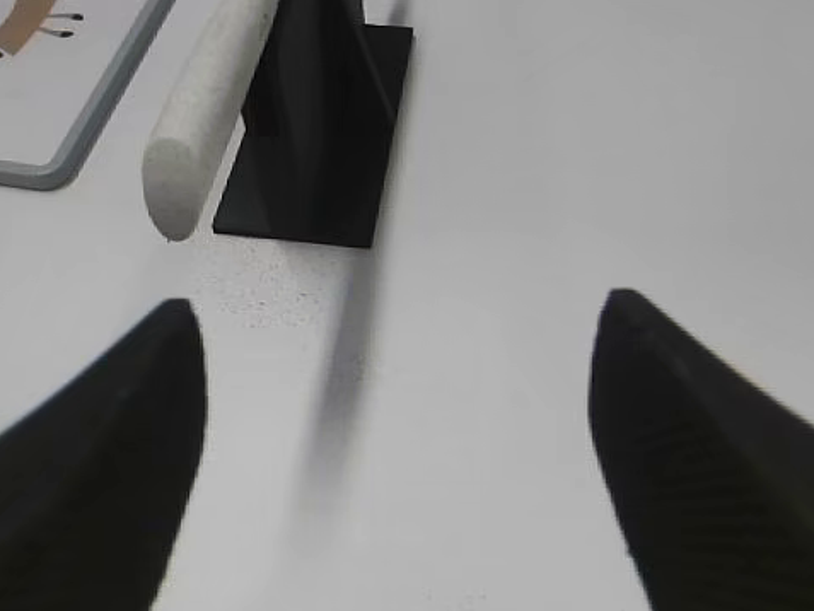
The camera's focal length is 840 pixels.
In the pointing direction, the distance still to close between the jaws and the black knife stand seen at (323, 106) is 279 mm.
Compared with the fingertips, the knife handle seen at (186, 149) sits off to the side by 62 mm to the left.
Aligning the TCP with the black knife stand seen at (323, 106) requires a shift to the left.
The axial distance from the jaws to the knife handle seen at (186, 149) is 133 mm.
